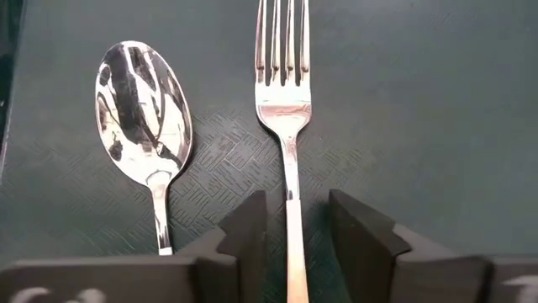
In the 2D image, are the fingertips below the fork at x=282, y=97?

yes

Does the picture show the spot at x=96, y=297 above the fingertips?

no

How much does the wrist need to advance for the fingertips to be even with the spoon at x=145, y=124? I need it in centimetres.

approx. 1.0 centimetres

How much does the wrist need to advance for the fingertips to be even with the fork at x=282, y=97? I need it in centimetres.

approx. 3.1 centimetres

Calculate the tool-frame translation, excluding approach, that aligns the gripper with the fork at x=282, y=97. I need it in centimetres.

left: 0.5 centimetres and up: 3.7 centimetres

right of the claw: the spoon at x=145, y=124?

no

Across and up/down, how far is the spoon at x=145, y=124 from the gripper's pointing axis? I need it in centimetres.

left: 6.1 centimetres and up: 2.9 centimetres

